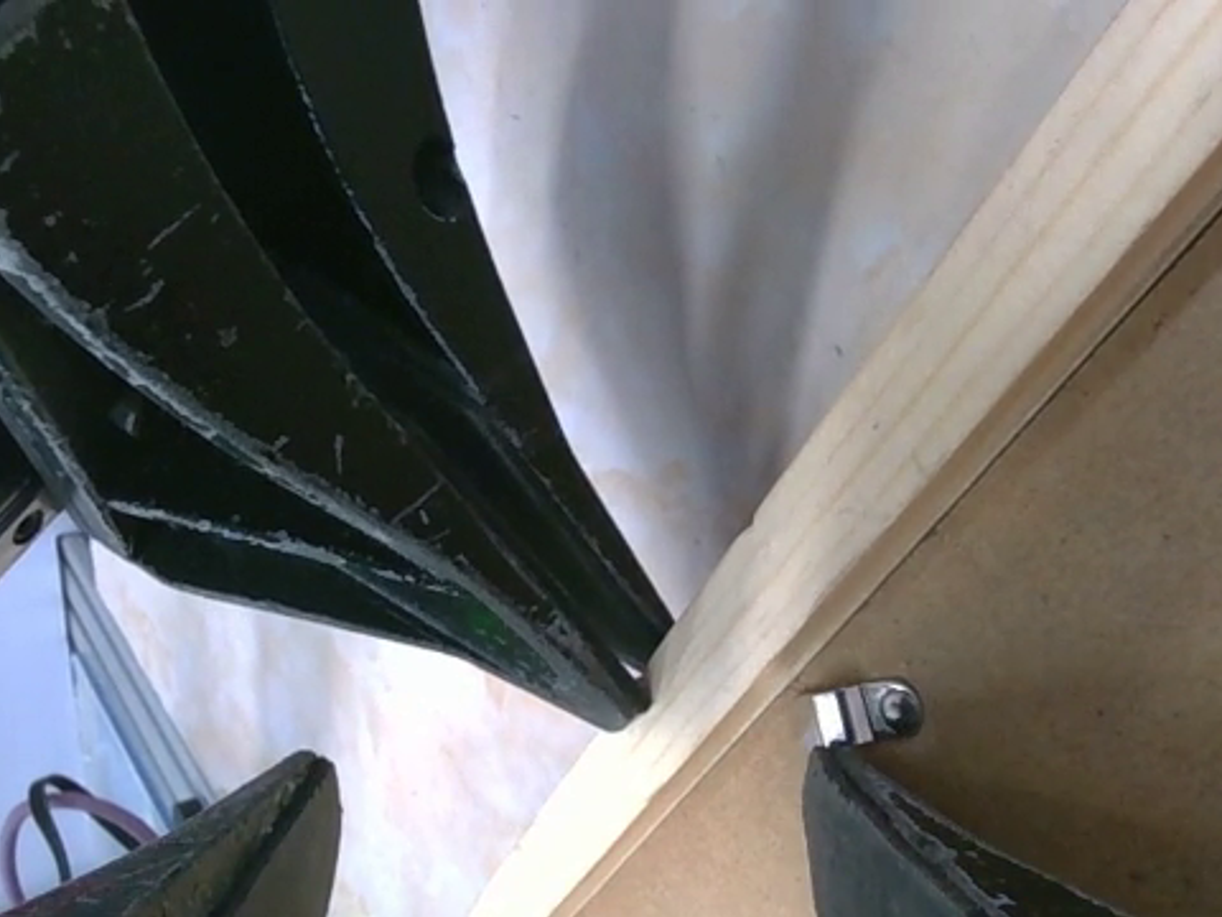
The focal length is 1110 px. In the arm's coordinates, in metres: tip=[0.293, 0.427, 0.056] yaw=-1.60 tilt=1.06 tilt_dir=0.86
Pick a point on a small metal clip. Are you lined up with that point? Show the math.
Small metal clip: at (866, 711)
Spot straight below the gripper: (689, 736)
Error right in the picture ≈ 0.026 m
Error up in the picture ≈ 0.010 m
Picture right, in the arm's axes = (cos(yaw), sin(yaw)) = (cos(-1.60), sin(-1.60)) = (-0.029, -1.000)
Picture up, in the arm's axes = (-sin(yaw), cos(yaw)) = (1.000, -0.029)
Move = error right × picture right + error up × picture up = 0.026 × (-0.029, -1.000) + 0.010 × (1.000, -0.029) = (0.009, -0.026) m
New position = tip + move = (0.293, 0.427) + (0.009, -0.026) = (0.302, 0.401) m
Distance to move = √(0.009² + (-0.026)²) = 0.028 m
Lined up (within 0.02 m)? 0.028 ≥ 0.02, so no
